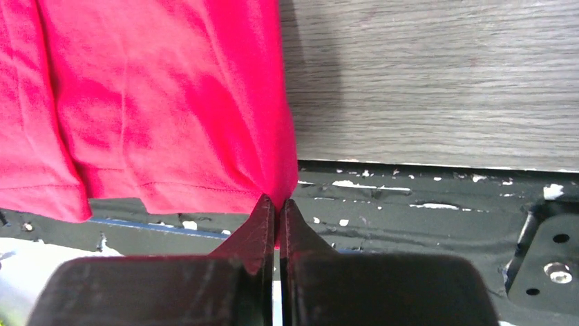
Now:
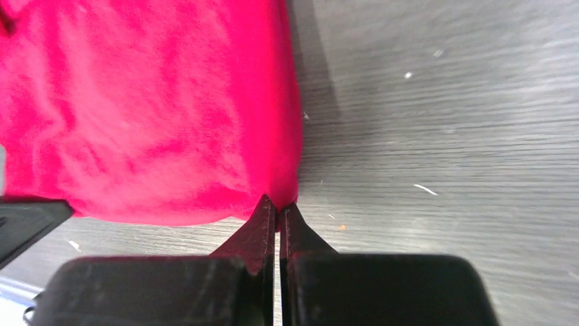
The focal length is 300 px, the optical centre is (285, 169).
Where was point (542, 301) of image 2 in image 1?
out of view
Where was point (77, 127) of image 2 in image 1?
out of view
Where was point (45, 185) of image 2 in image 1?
out of view
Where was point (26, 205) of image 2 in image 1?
out of view
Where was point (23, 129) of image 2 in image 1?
out of view
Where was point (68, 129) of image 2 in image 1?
out of view
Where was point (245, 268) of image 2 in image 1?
on the gripper
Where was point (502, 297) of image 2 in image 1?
out of view
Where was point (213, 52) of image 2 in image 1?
out of view
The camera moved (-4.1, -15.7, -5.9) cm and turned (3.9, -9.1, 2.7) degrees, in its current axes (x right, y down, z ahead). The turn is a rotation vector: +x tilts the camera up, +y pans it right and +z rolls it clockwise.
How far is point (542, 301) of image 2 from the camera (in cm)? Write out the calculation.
In image 1: out of view, so can't triangulate
Estimated depth ≈ 13.8 cm
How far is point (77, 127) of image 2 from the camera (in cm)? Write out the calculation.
In image 1: out of view, so can't triangulate
Estimated depth ≈ 18.3 cm
